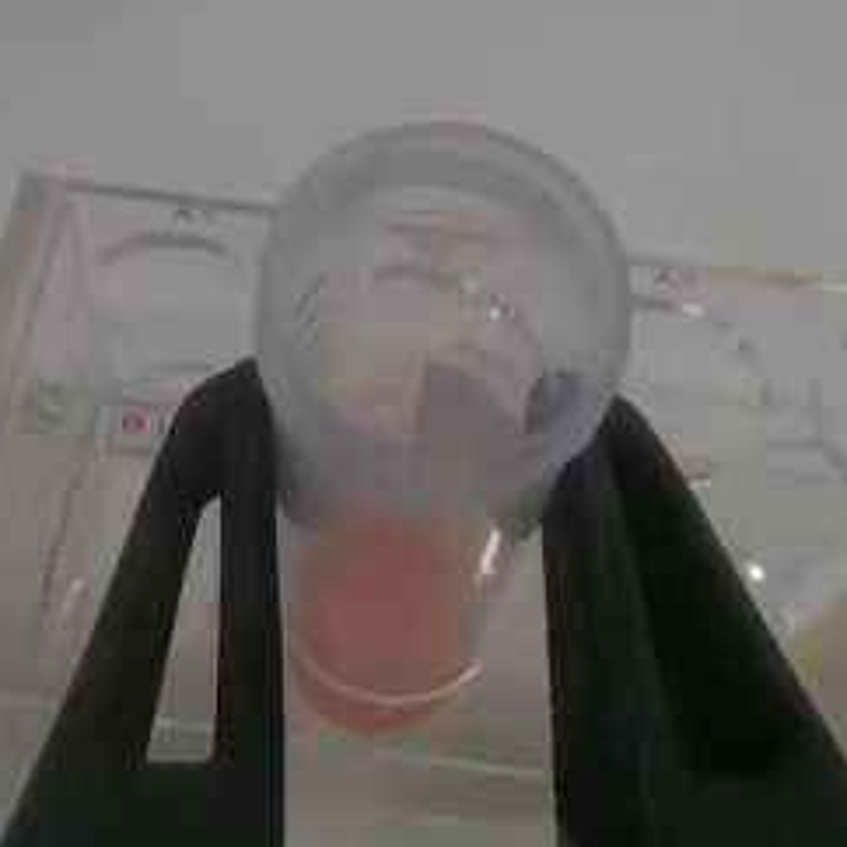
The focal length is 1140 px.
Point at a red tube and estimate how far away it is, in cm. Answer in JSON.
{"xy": [432, 393], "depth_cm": 12.2}
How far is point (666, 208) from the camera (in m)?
0.271
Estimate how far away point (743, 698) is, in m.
0.085
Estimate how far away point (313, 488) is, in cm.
10.9
